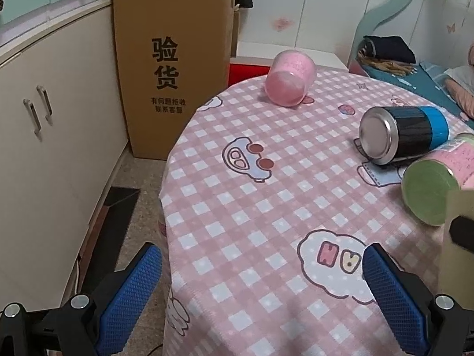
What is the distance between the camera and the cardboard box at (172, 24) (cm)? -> about 82 centimeters
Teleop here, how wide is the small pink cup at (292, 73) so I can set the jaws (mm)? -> about 57 millimeters
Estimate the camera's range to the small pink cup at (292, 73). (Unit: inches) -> about 13 inches
